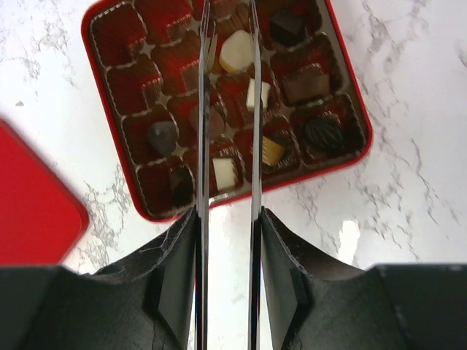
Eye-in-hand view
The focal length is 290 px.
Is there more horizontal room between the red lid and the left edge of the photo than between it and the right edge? no
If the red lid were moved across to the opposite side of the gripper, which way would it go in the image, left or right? right
